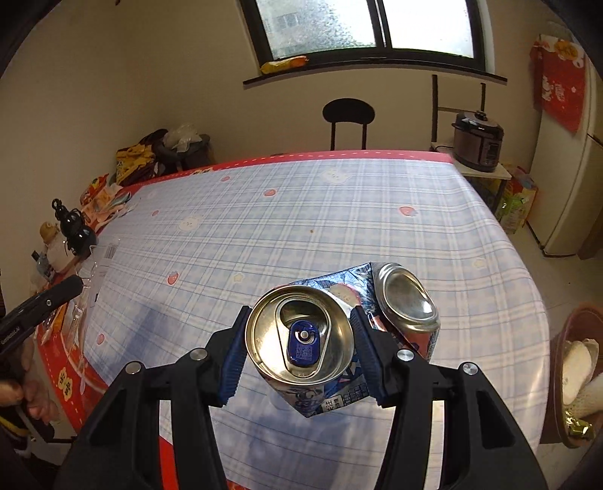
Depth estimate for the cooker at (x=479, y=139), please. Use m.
I'd say 0.732 m.
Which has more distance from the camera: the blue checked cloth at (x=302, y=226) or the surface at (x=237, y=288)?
The blue checked cloth at (x=302, y=226) is further.
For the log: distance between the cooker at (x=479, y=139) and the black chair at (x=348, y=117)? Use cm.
Straight line: 62.9 cm.
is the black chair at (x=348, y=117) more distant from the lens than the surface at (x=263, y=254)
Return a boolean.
true
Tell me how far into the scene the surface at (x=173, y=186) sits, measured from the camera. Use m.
Roughly 0.648 m.
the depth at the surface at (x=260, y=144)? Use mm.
Roughly 1325 mm.
